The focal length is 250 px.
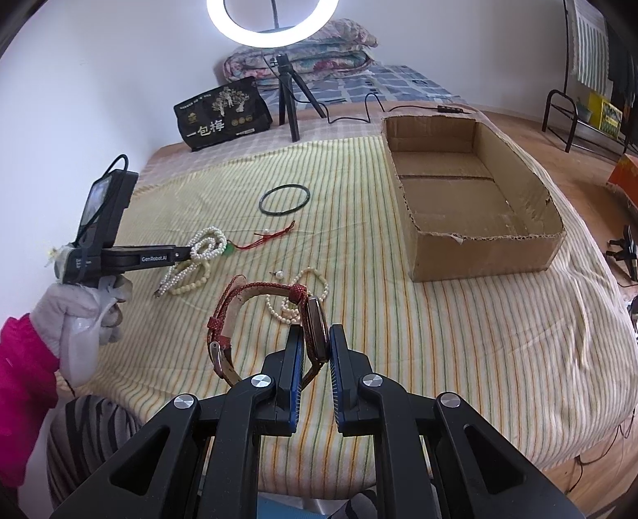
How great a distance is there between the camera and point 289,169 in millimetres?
391

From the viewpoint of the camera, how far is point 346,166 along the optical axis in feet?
1.194

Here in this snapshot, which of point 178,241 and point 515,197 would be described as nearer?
point 515,197

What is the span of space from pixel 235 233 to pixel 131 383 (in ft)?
0.740

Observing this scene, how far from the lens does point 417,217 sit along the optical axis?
26.2cm

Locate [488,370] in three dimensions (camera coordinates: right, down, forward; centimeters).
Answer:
(13.5, 8.7, 15.4)

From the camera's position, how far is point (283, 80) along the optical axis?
16.85 inches

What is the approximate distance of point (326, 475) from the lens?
130mm

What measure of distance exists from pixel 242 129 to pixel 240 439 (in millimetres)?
634

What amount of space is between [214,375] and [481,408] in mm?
223

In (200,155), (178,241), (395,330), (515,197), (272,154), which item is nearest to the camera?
(395,330)

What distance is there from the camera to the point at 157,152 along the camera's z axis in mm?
636

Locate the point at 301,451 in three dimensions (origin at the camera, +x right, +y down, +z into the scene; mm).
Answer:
(-12, 137, 143)

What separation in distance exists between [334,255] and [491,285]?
0.162 meters

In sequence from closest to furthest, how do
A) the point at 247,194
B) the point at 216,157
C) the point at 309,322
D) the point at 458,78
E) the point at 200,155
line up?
the point at 309,322, the point at 247,194, the point at 216,157, the point at 200,155, the point at 458,78

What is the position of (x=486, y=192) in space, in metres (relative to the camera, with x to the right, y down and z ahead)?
(0.222, -0.091, 0.275)

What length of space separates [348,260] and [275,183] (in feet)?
0.621

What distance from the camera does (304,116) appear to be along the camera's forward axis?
572mm

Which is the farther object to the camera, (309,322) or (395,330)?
(395,330)

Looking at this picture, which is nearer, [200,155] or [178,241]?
[178,241]

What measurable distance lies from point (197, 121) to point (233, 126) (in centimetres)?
10.3

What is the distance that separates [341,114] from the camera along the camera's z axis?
0.537m

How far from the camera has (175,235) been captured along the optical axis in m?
0.336
